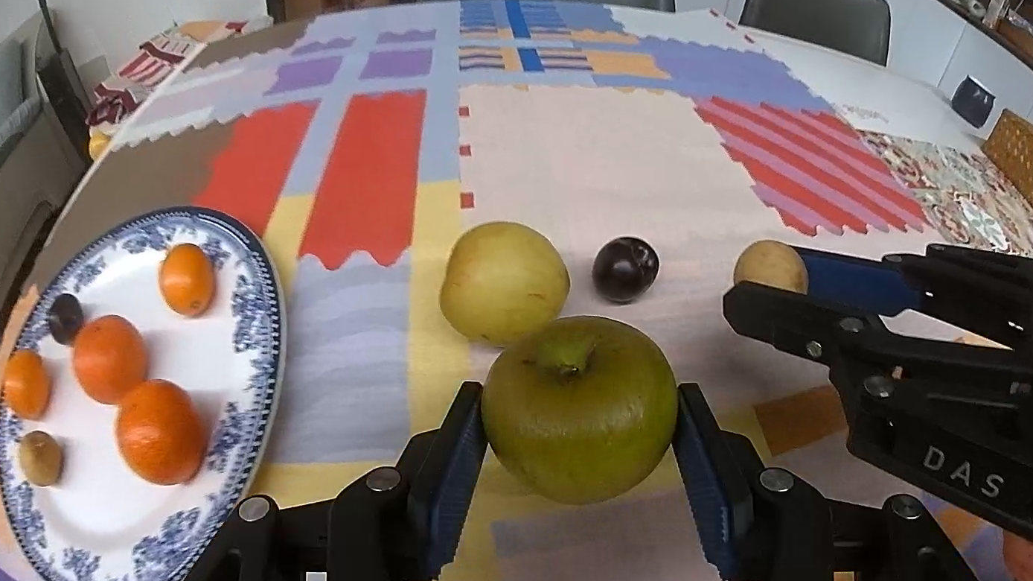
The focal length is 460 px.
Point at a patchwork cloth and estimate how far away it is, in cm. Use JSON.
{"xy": [585, 159], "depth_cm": 27.9}
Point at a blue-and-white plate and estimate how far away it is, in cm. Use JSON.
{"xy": [246, 337], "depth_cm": 15.3}
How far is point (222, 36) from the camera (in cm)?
86.5
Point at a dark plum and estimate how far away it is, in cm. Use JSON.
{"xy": [626, 269], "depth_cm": 19.1}
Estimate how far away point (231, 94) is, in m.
0.30
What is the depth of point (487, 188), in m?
0.25
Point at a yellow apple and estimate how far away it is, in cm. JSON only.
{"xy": [504, 289], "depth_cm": 15.5}
